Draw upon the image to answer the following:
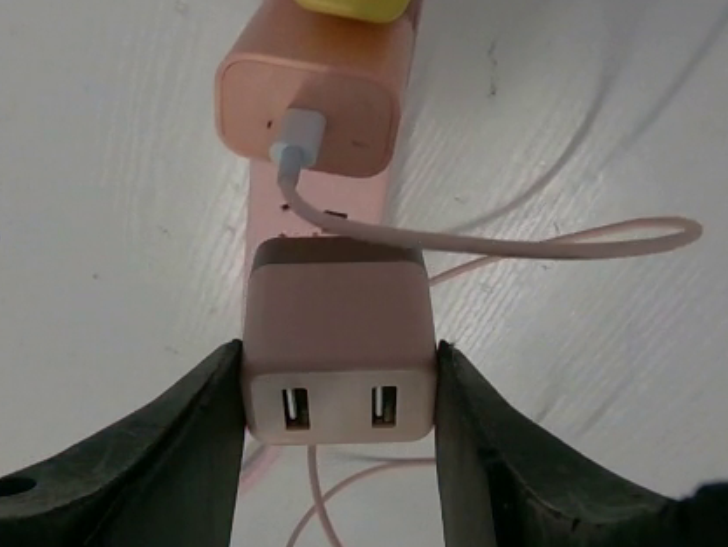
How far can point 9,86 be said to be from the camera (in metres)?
0.240

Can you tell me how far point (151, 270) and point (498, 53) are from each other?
0.158 metres

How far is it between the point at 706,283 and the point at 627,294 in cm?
2.8

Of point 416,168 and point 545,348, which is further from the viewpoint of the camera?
point 545,348

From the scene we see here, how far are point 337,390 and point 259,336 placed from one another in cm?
1.9

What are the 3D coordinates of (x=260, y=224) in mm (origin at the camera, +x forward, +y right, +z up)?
(232, -35, 16)

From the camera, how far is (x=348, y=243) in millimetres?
153

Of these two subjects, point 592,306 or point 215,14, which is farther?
point 592,306

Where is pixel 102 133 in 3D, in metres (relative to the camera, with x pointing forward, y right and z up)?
(0.245, -0.094, 0.050)

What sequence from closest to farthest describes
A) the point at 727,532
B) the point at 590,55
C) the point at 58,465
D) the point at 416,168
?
the point at 727,532 < the point at 58,465 < the point at 590,55 < the point at 416,168

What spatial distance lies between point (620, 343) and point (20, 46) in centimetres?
24.5

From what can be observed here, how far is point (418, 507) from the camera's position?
0.339 meters

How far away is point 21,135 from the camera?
0.250m

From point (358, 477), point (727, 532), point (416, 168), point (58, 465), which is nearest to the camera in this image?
point (727, 532)

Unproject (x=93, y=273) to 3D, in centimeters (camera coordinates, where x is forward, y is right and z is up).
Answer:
(28.1, -11.1, 0.0)

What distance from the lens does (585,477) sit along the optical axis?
0.260 feet

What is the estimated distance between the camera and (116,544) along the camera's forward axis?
0.071 metres

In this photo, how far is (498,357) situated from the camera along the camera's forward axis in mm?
281

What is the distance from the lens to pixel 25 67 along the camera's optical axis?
23.5 cm

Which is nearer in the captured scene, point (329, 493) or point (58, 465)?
point (58, 465)

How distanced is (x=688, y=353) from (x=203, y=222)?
0.197 meters

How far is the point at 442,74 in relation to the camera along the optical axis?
8.67 inches

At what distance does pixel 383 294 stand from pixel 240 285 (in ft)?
0.467
